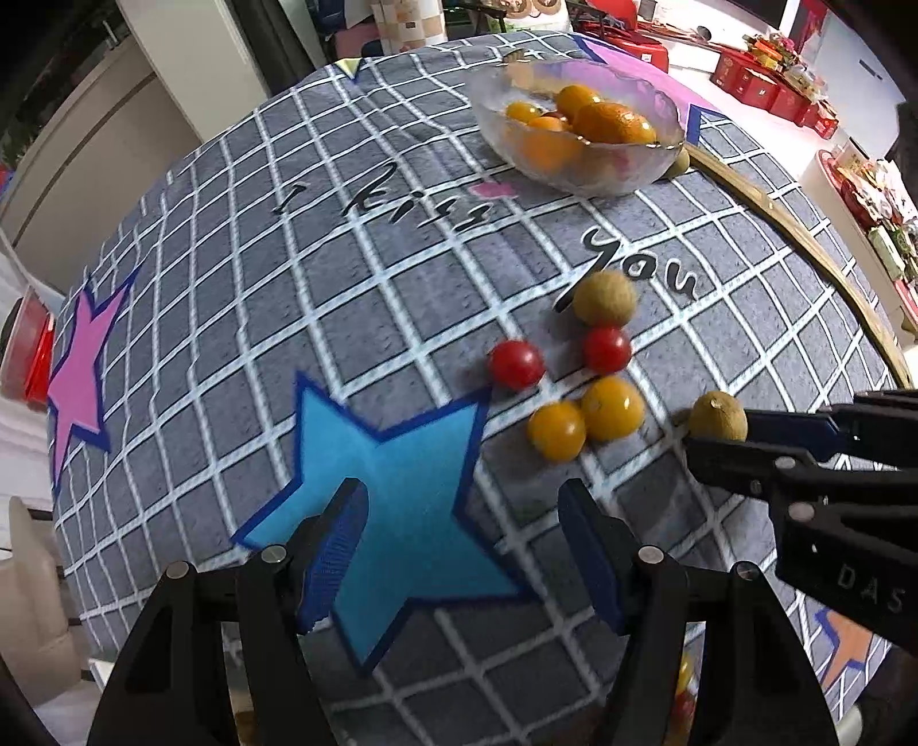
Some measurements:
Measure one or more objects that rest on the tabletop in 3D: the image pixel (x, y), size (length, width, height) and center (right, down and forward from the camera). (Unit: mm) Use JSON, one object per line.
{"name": "red cherry tomato", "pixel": [607, 350], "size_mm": [18, 17, 16], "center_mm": [58, -8, 134]}
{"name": "red cherry tomato", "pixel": [517, 365], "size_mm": [19, 17, 15], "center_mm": [23, -1, 135]}

